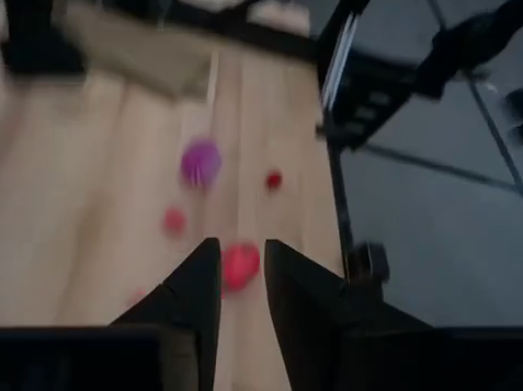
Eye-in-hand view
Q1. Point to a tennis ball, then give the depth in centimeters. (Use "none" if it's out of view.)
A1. none

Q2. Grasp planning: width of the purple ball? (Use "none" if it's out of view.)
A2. I'd say 5.0 centimetres.

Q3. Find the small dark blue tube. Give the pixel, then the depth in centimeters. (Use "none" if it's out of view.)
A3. none

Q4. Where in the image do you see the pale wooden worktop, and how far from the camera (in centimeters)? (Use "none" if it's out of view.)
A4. <55, 205>, 41.4 centimetres

